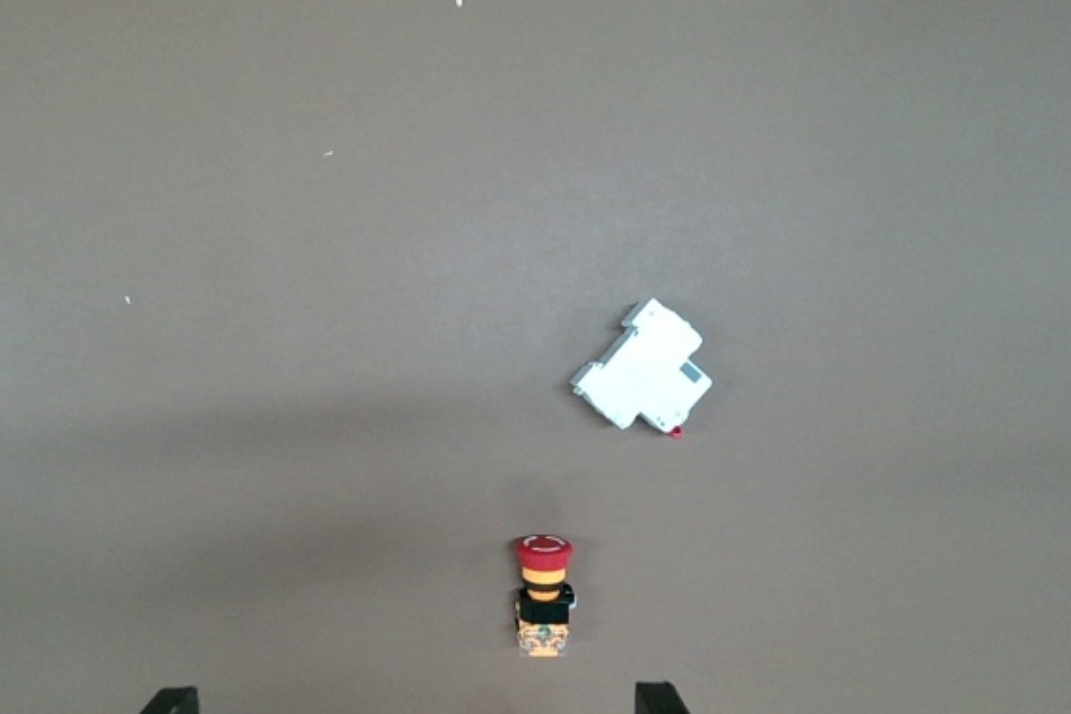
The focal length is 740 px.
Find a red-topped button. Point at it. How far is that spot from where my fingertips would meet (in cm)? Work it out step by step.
Where the fingertips would meet: at (417, 697), depth ≈ 16.4 cm
Red-topped button: at (541, 550), depth ≈ 49.4 cm
Ahead = object depth - fingertip depth = 49.4 - 16.4 = 33.0 cm
Right of the fingertips ≈ 6.1 cm
Down from the fingertips ≈ 2.2 cm
Distance = √(ahead² + right² + down²) = √(33.0² + 6.1² + 2.2²) = 33.6 cm
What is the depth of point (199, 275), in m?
0.49
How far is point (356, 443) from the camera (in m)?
0.51
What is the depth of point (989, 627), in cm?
52.8
